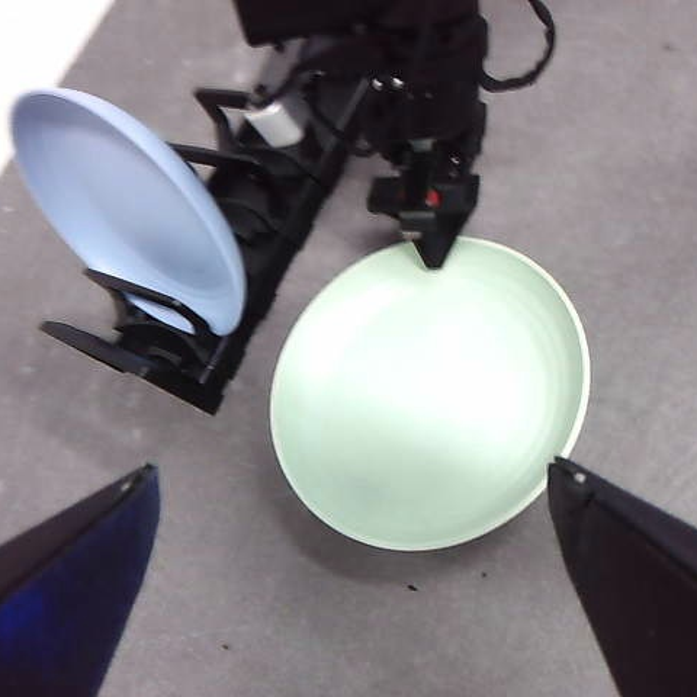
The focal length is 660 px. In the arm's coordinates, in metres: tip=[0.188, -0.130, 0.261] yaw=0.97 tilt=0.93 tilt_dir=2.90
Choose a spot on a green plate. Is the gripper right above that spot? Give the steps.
Green plate: pixel (433, 400)
Spot straight below the gripper: (576, 615)
Error right in the image: about -0.065 m
Error up in the image: about 0.129 m
Image right, in the arm's axes = (cos(yaw), sin(yaw)) = (cos(0.97), sin(0.97)) = (0.565, 0.825)
Image up, in the arm's axes = (-sin(yaw), cos(yaw)) = (-0.825, 0.565)
Move = error right * image right + error up * image up = -0.065 * (0.565, 0.825) + 0.129 * (-0.825, 0.565) = (-0.143, 0.019) m
Goal = tip + move = (0.188, -0.130) + (-0.143, 0.019) = (0.045, -0.111) m
Length of the move = sqrt((-0.143)^2 + 0.019^2) = 0.144 m
Lined up (within 0.02 m)? 0.144 >= 0.02, so no
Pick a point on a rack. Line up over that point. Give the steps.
Rack: pixel (170, 343)
Spot straight below the gripper: (576, 615)
Error right in the image: about -0.259 m
Error up in the image: about 0.202 m
Image right, in the arm's axes = (cos(yaw), sin(yaw)) = (cos(0.97), sin(0.97)) = (0.565, 0.825)
Image up, in the arm's axes = (-sin(yaw), cos(yaw)) = (-0.825, 0.565)
Move = error right * image right + error up * image up = -0.259 * (0.565, 0.825) + 0.202 * (-0.825, 0.565) = (-0.313, -0.100) m
Goal = tip + move = (0.188, -0.130) + (-0.313, -0.100) = (-0.125, -0.230) m
Length of the move = sqrt((-0.313)^2 + (-0.100)^2) = 0.329 m
Lined up before moving (within 0.02 m)? 0.329 >= 0.02, so no
